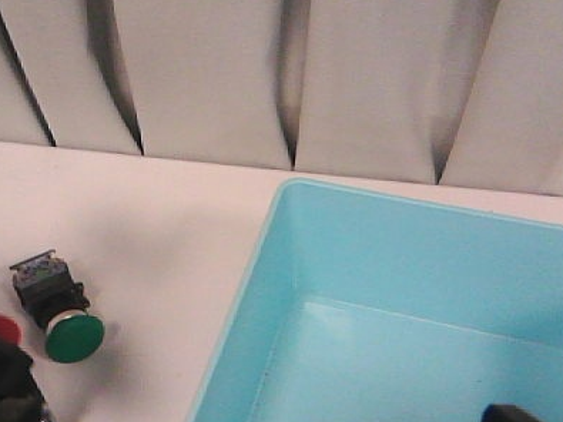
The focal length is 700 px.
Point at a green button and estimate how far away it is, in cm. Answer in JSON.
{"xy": [76, 335], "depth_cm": 44.5}
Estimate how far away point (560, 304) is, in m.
0.428
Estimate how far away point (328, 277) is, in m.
0.469
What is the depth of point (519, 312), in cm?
44.3
